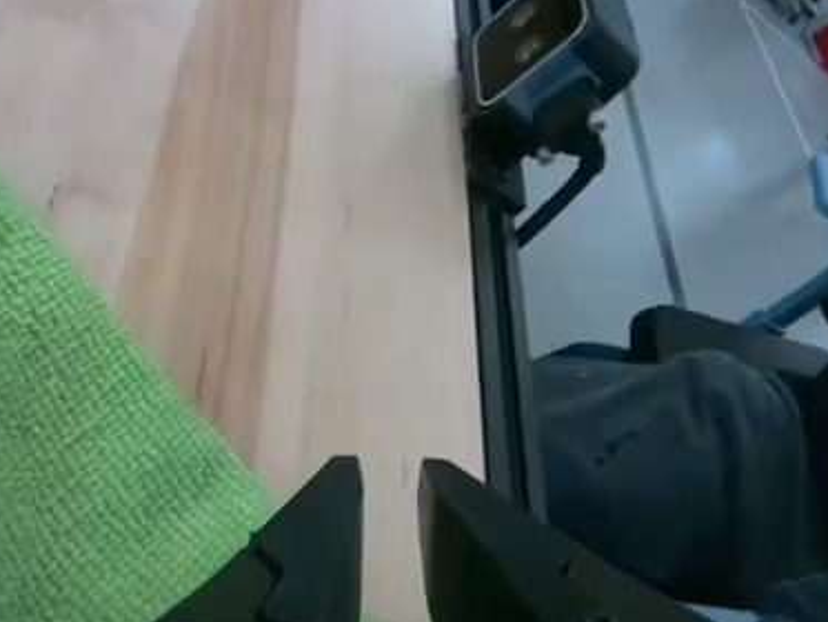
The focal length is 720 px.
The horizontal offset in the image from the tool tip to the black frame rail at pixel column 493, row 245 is 4 cm right.
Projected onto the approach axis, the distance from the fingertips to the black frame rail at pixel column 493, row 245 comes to 13 cm.
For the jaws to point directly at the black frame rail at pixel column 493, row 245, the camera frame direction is up.
